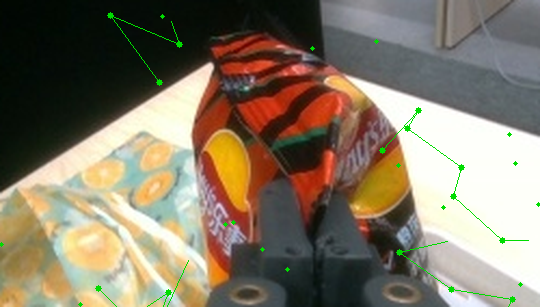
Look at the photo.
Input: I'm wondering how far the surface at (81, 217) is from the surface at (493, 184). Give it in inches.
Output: The 3D distance between the surface at (493, 184) and the surface at (81, 217) comes to 14.7 inches.
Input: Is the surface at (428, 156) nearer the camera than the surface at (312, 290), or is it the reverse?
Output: Between the surface at (428, 156) and the surface at (312, 290), the lens is nearest to the surface at (312, 290).
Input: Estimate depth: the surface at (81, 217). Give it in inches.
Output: In this image, the depth of the surface at (81, 217) is roughly 15.6 inches.
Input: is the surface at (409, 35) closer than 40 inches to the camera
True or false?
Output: false
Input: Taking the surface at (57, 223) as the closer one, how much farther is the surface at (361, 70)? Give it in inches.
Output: Along the optical axis, the surface at (361, 70) is offset behind the surface at (57, 223) by 54.6 inches.
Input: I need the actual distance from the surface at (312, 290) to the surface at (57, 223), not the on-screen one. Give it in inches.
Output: Straight-line distance, the surface at (312, 290) to the surface at (57, 223): 14.3 inches.
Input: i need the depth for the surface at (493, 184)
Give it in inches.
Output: The photo places the surface at (493, 184) at a depth of 17.3 inches.
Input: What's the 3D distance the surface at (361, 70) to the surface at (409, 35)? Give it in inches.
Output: Between the surface at (361, 70) and the surface at (409, 35), the distance is 10.4 inches.
